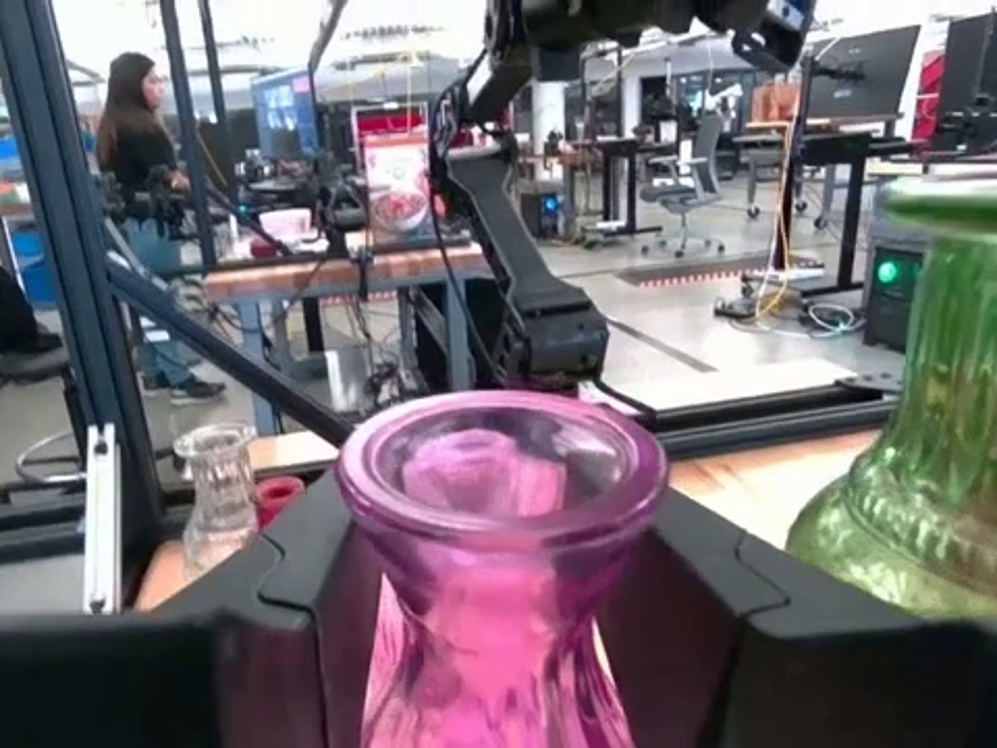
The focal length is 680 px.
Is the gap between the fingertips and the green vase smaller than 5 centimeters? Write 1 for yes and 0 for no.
0
